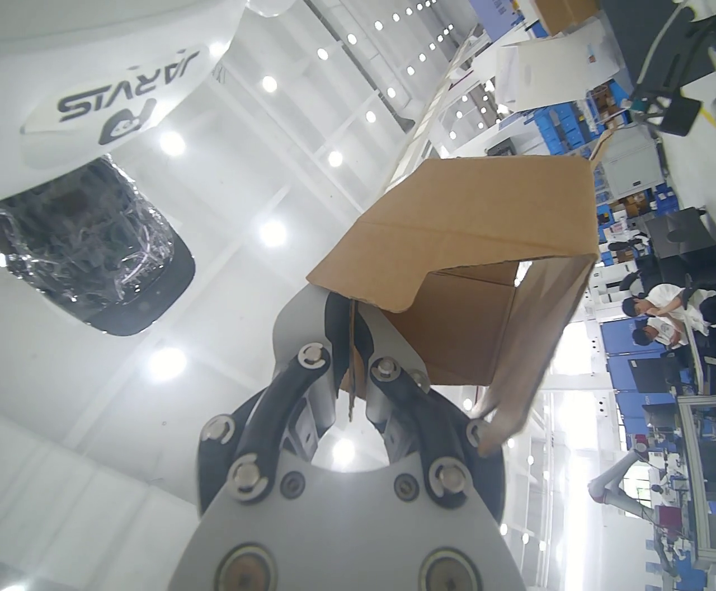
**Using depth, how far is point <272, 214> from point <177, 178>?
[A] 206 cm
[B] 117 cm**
A

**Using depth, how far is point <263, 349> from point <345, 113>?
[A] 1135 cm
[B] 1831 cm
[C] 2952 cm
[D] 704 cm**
D

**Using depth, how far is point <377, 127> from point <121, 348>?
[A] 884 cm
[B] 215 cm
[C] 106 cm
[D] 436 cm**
A

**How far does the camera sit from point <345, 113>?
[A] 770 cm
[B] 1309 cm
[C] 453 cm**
A

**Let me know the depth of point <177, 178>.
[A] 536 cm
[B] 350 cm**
A

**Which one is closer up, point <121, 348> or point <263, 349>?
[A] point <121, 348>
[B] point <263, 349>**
A

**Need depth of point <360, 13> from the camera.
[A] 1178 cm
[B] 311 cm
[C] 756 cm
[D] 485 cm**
C

